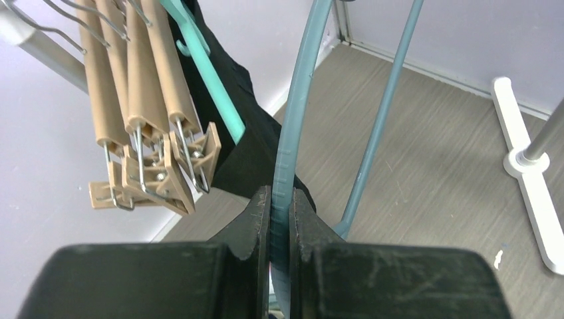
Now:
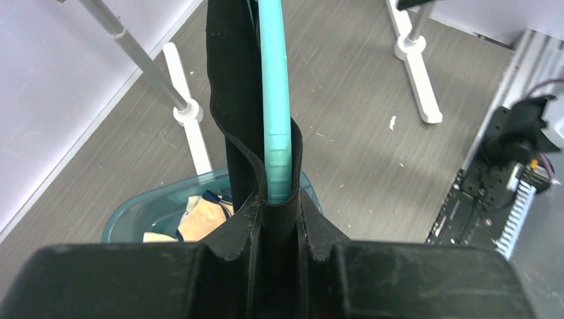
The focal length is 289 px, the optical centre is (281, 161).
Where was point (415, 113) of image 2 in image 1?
[533, 254]
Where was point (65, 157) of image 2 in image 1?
[156, 238]
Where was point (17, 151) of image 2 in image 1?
[121, 234]
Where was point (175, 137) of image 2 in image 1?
hidden
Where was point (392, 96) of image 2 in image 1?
[498, 223]
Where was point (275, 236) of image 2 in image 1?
moved
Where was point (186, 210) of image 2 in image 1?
out of view
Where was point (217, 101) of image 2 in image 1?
moved
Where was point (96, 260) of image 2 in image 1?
on the gripper
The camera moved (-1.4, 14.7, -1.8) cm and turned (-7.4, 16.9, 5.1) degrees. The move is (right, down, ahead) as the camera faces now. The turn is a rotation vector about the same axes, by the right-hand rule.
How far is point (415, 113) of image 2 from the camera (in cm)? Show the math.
In image 1: (533, 254)
Lens distortion: small
With the camera's turn undone = (533, 254) rotated by (7.4, -16.9, -5.1) degrees = (411, 187)
Disparity in y = 187 - 113 = 74 px
Pixels from centre = 187 - 161 = 26 px
Depth = (focal length * move down - pixels from centre * move ahead) / disparity = (289 * 14.7 - 26 * (-1.8)) / 74 = (4248.3 - (-46.8)) / 74 = 4295.1 / 74 = 58.0 cm
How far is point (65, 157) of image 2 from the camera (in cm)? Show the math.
In image 1: (156, 238)
Lens distortion: small
With the camera's turn undone = (156, 238) rotated by (7.4, -16.9, -5.1) degrees = (50, 226)
Disparity in y = 226 - 157 = 69 px
Pixels from centre = 226 - 161 = 65 px
Depth = (focal length * move down - pixels from centre * move ahead) / disparity = (289 * 14.7 - 65 * (-1.8)) / 69 = (4248.3 - (-117)) / 69 = 4365.3 / 69 = 63.3 cm
